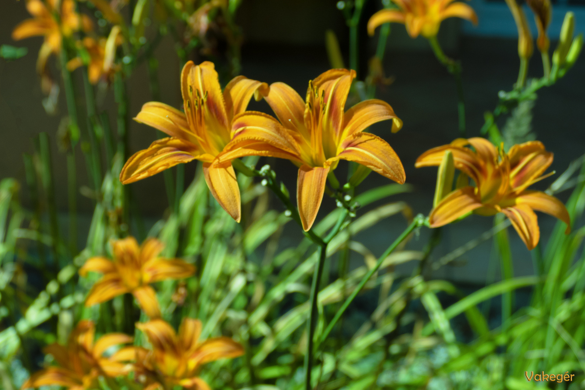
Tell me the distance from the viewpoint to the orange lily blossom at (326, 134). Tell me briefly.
0.49 meters from the camera.
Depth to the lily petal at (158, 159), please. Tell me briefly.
That's 0.45 meters.
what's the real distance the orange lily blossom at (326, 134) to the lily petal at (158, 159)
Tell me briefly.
It comes to 0.12 meters.
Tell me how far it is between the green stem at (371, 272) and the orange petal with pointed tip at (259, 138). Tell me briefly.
It's about 0.13 meters.
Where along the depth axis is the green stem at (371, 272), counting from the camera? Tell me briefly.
I'd estimate 0.48 meters.
